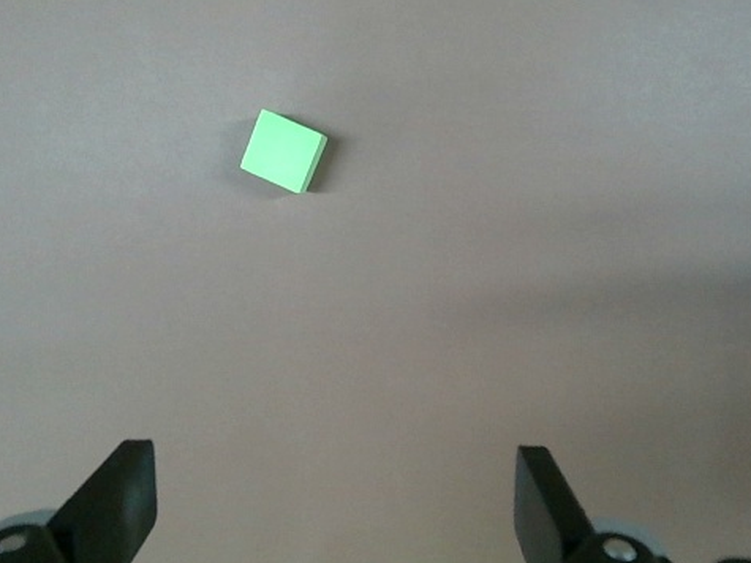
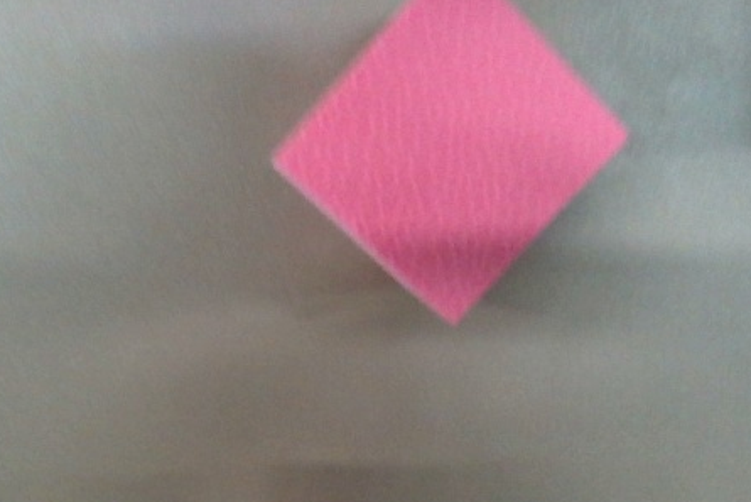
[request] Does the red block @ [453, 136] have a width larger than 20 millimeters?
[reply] Yes.
